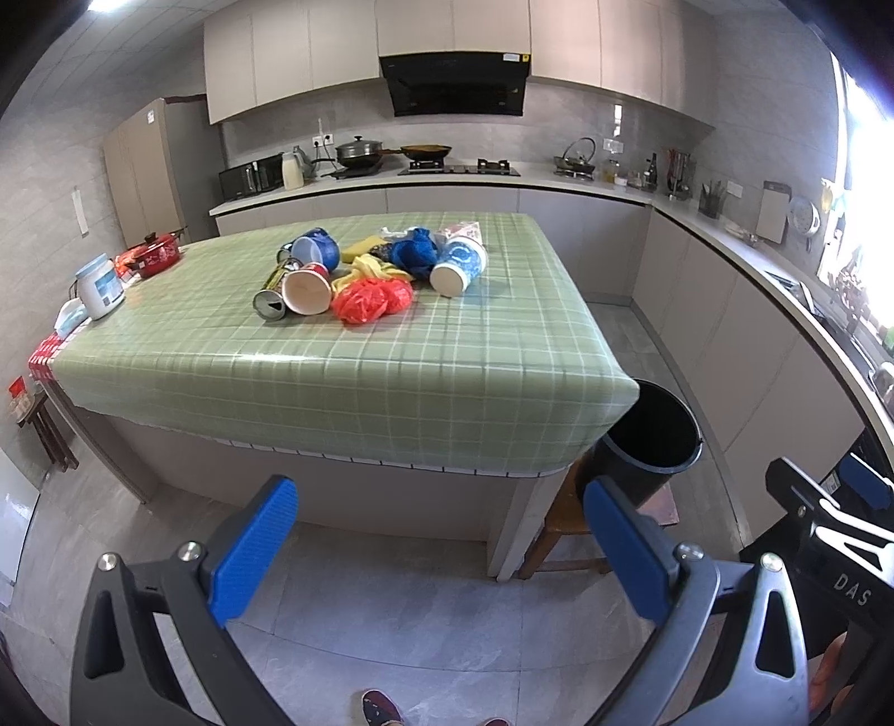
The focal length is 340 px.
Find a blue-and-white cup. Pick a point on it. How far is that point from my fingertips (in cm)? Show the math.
Where the fingertips would meet: at (436, 471), depth: about 13.1 cm
Blue-and-white cup: at (460, 267), depth: about 38.9 cm
Ahead = object depth - fingertip depth = 38.9 - 13.1 = 25.8 cm
Right of the fingertips: about 2.8 cm
Down from the fingertips: about -17.1 cm
Distance = sqrt(ahead^2 + right^2 + down^2) = sqrt(25.8^2 + 2.8^2 + (-17.1)^2) = 31.1 cm
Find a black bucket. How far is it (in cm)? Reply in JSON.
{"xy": [654, 436], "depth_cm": 60.5}
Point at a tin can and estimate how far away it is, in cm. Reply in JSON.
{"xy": [270, 299], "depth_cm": 39.0}
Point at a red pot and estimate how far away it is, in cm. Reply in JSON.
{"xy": [154, 254], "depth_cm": 75.7}
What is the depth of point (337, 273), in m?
0.50
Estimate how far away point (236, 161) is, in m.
2.08
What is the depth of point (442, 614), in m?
0.74
